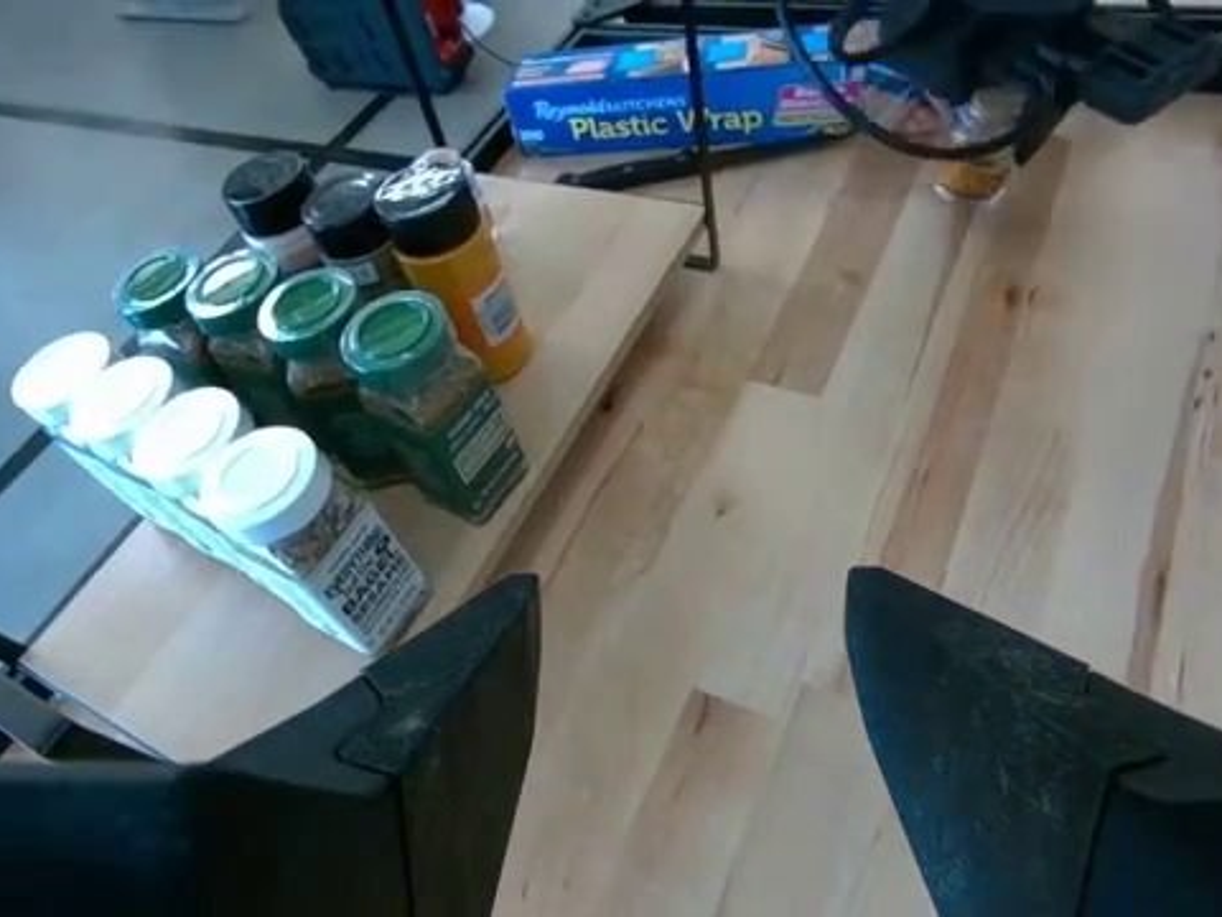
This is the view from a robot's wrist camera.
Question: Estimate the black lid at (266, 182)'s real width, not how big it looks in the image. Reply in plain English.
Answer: To fit around the black lid at (266, 182), the fingers should spread 0.042 m.

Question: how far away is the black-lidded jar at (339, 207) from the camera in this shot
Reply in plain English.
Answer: From the viewpoint of this photo, the black-lidded jar at (339, 207) is 0.393 m away.

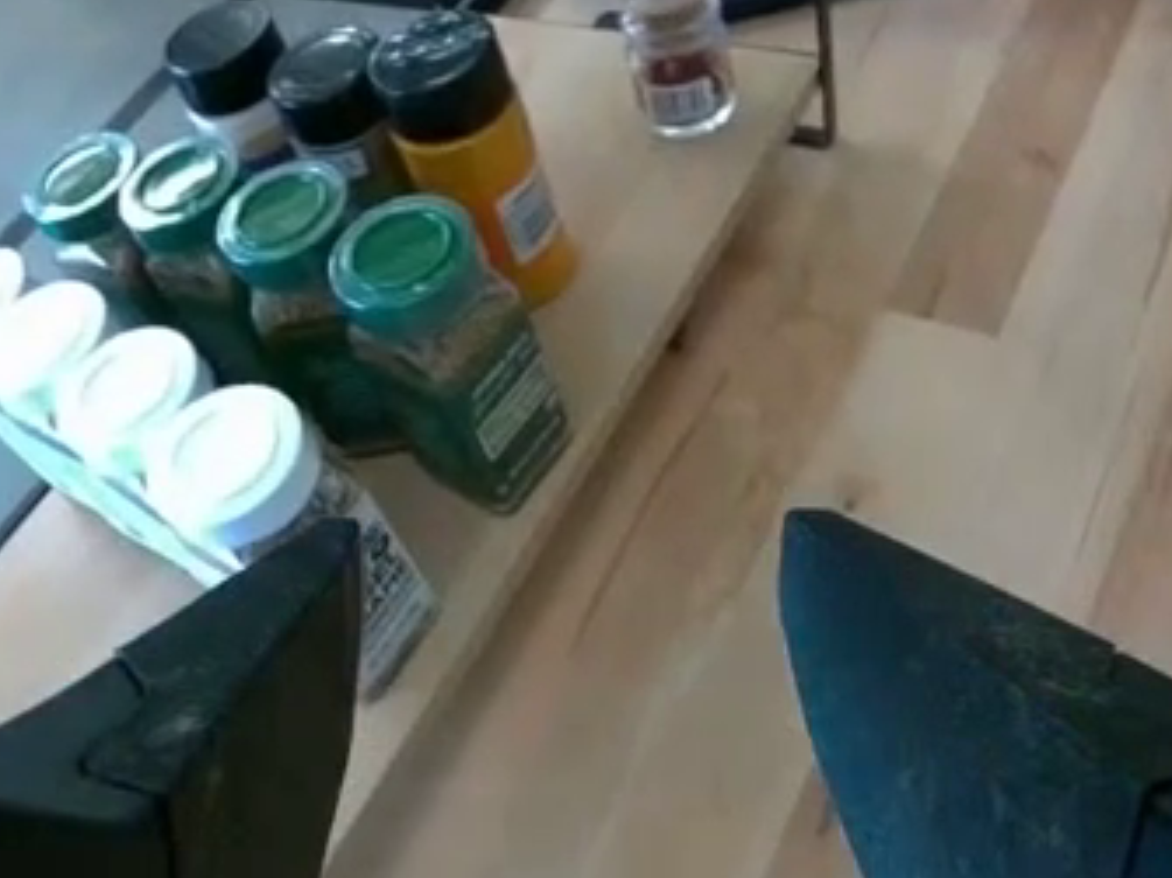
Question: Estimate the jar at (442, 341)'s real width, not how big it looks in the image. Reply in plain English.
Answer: To fit around the jar at (442, 341), the fingers should spread 0.047 m.

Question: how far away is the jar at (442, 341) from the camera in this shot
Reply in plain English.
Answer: From the viewpoint of this photo, the jar at (442, 341) is 0.326 m away.

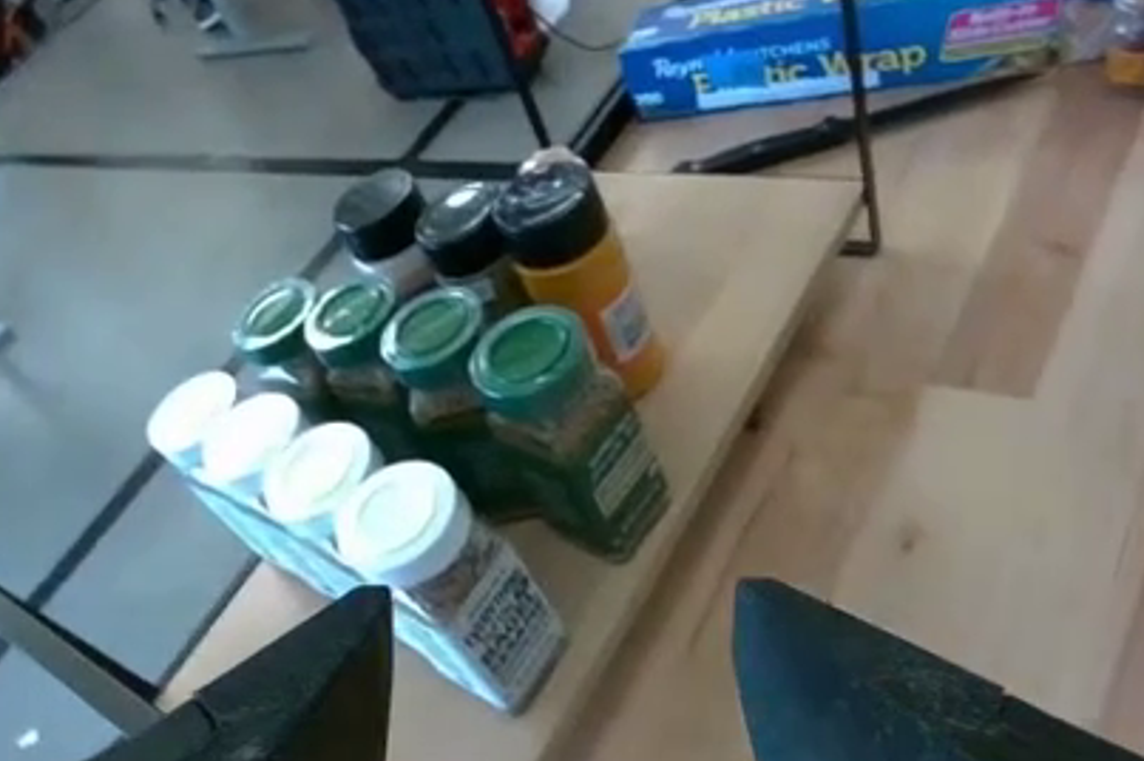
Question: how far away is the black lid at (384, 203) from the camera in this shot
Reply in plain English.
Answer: From the viewpoint of this photo, the black lid at (384, 203) is 0.433 m away.

